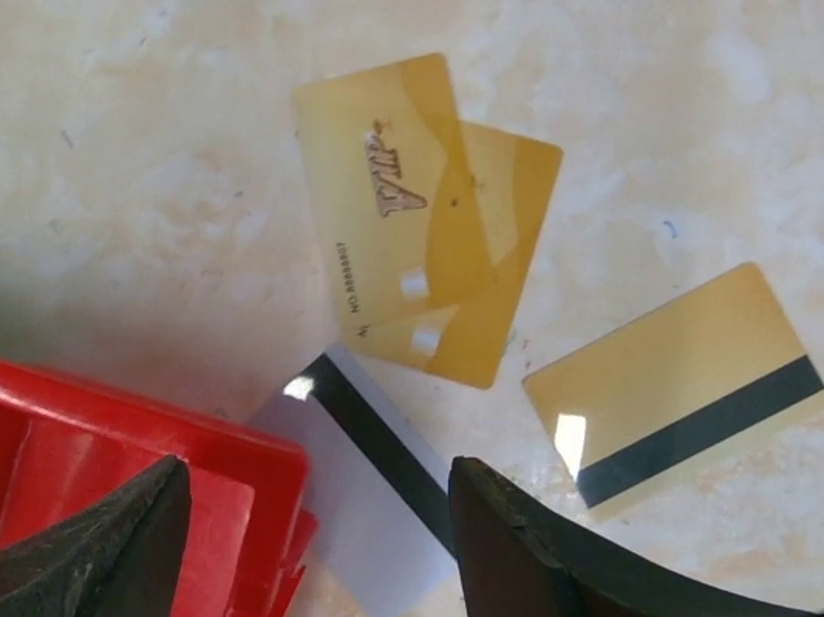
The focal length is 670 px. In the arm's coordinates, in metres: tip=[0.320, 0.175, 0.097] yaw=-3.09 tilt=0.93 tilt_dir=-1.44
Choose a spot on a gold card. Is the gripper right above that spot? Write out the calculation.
Gold card: pixel (687, 385)
Where the gripper would land: (351, 448)
Gap right in the picture ≈ 0.111 m
Gap up in the picture ≈ 0.021 m
Picture right, in the arm's axes = (cos(yaw), sin(yaw)) = (cos(-3.09), sin(-3.09)) = (-0.999, -0.052)
Picture up, in the arm's axes = (-sin(yaw), cos(yaw)) = (0.052, -0.999)
Move = gap right × picture right + gap up × picture up = 0.111 × (-0.999, -0.052) + 0.021 × (0.052, -0.999) = (-0.110, -0.027) m
Target = tip + move = (0.320, 0.175) + (-0.110, -0.027) = (0.210, 0.148) m
Length of the move = √((-0.110)² + (-0.027)²) = 0.113 m
Lined up (within 0.02 m)? 0.113 ≥ 0.02, so no
